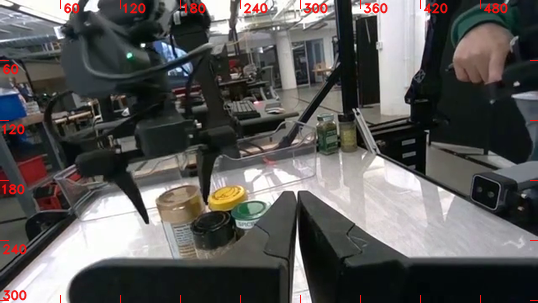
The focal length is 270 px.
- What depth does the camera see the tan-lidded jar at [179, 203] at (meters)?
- 0.335 m.
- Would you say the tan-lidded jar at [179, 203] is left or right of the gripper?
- Left.
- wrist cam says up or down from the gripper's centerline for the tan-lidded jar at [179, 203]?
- Down.
